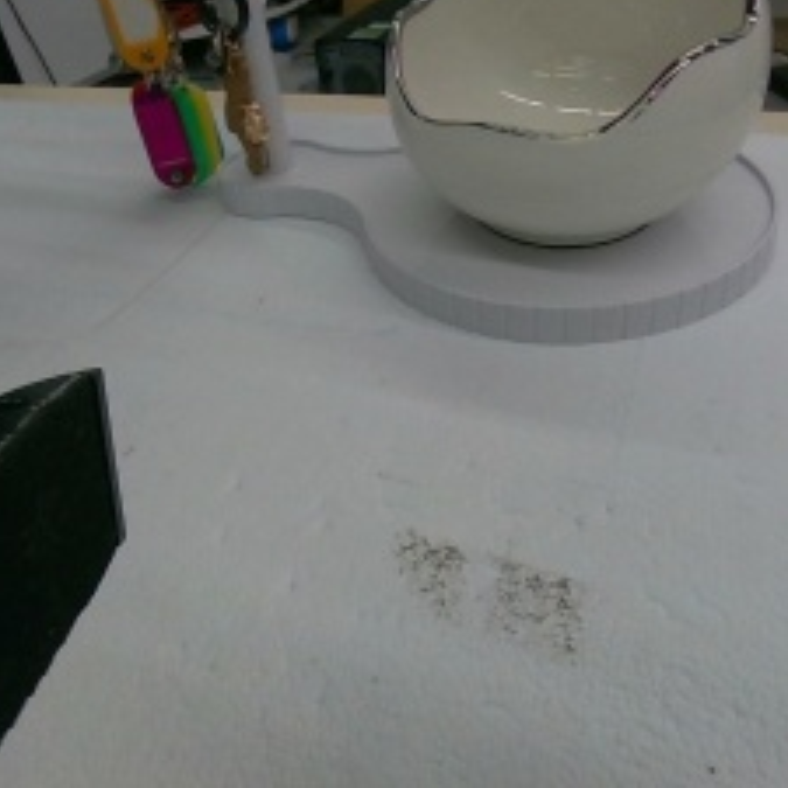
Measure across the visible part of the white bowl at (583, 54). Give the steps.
Real size ≈ 12.2 cm
Opposite edges: (390, 96), (761, 96)
Apparent size = 761 - 390 = 371 px
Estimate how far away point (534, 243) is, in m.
0.29
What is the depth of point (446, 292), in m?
0.28
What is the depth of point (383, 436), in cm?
24.0
